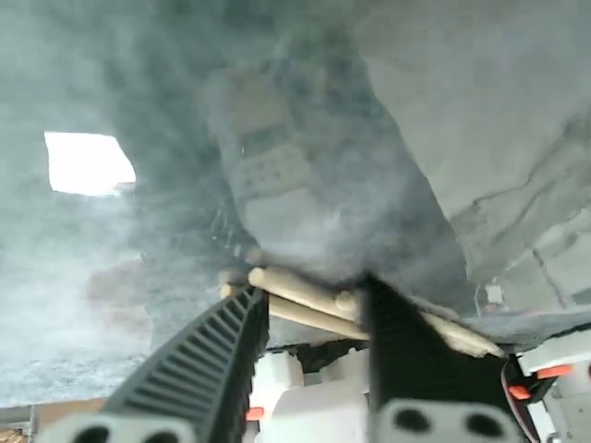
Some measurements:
In this photo, does the loose chopsticks seen at 295,288 lie less than 8.6 cm from the point the shot was taken from? No.
how far away is point 263,89 from the camera in this shot Roughly 6.1 cm.
Tell me the distance from the viewpoint to point 88,335. Roughly 13.6 cm.
Give me the range from the camera to point 332,398. Roughly 18.7 cm.
What's the as-the-crow-flies distance from point 423,285 to the loose chopsticks seen at 295,288? Roughly 4.6 cm.
Assess if point 213,333 is at a larger distance from the camera than point 423,285. No.
